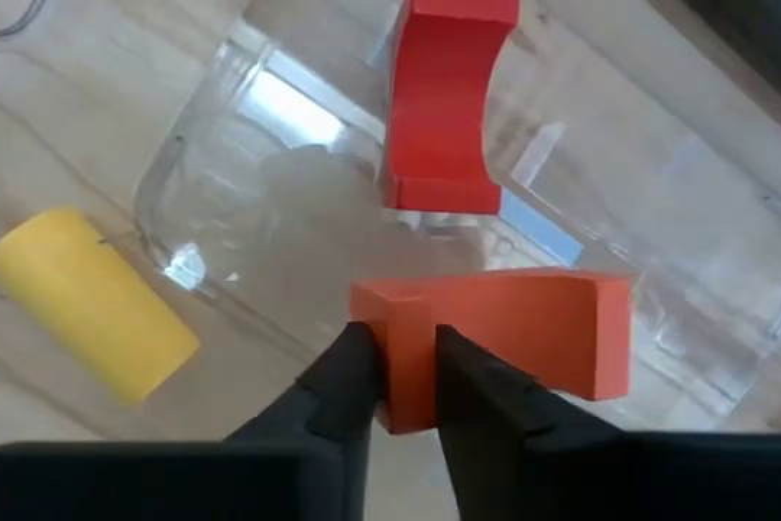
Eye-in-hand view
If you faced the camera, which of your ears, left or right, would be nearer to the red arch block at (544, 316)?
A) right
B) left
B
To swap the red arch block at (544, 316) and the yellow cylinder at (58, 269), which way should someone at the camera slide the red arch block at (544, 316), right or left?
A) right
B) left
B
